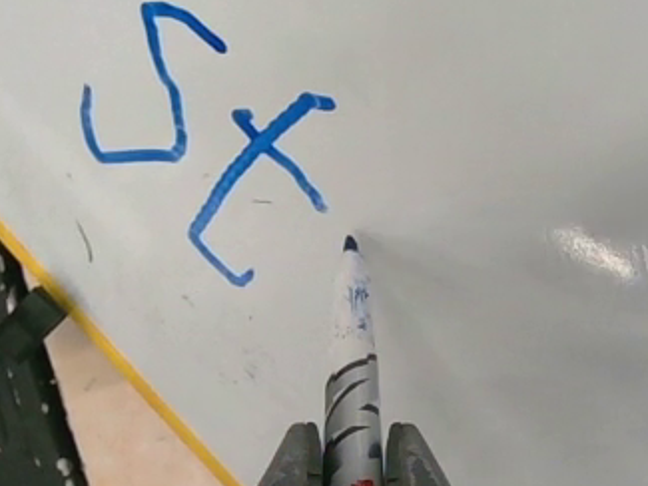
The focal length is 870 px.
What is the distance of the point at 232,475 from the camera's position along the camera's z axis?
26.9 centimetres

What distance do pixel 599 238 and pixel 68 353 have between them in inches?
8.17

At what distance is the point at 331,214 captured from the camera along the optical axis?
20.0cm

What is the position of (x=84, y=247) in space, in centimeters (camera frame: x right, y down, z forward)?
(-7.0, 0.2, 25.9)

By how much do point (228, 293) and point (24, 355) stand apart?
0.086 m

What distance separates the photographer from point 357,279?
0.179 m

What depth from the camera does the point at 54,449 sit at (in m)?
0.309

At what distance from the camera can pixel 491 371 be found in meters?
0.193

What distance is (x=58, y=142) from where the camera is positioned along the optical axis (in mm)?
245

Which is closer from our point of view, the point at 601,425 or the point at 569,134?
the point at 569,134

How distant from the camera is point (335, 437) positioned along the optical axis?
131 mm

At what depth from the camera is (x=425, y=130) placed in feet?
0.574

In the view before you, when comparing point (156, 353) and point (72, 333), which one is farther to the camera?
point (72, 333)

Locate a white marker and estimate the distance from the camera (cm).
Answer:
(349, 417), 13.8 cm

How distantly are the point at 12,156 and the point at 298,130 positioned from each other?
106mm

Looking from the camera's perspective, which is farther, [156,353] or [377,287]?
[156,353]

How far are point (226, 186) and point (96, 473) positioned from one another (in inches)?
5.75

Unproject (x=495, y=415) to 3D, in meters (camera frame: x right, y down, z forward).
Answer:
(0.040, 0.041, 0.198)
